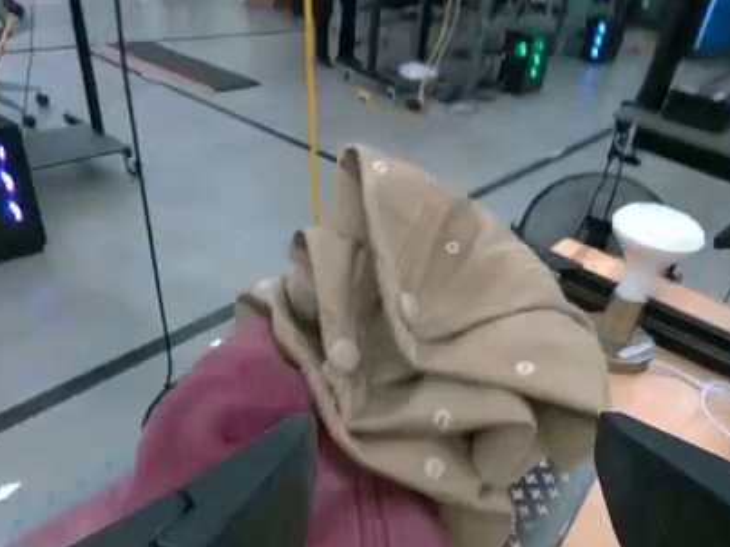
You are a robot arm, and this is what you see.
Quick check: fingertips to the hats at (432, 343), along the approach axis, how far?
Around 15.5 cm.
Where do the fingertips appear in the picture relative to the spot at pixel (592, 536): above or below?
Above.
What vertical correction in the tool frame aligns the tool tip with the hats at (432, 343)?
4.2 cm down.
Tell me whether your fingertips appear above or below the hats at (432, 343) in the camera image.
Below.
